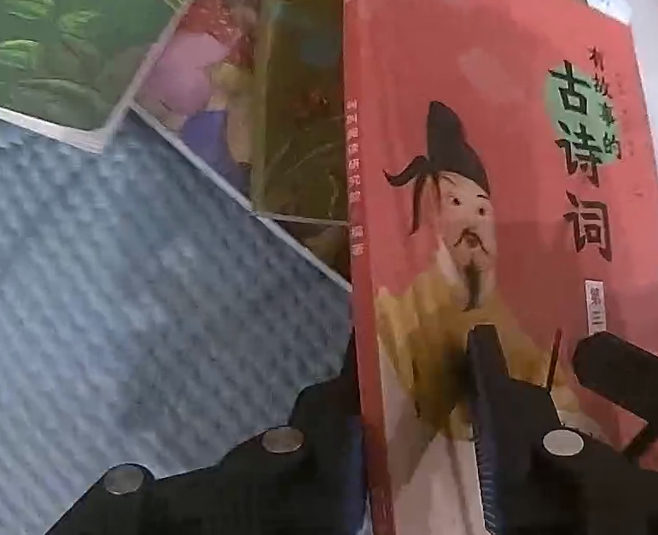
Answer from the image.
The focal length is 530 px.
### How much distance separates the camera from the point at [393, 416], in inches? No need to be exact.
4 inches.

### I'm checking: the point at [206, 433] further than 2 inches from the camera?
Yes.

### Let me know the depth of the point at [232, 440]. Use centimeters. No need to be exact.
13 centimeters.

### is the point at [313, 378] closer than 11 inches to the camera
Yes.

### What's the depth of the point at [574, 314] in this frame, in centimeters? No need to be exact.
15 centimeters.

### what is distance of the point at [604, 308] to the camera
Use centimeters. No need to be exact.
16 centimeters.

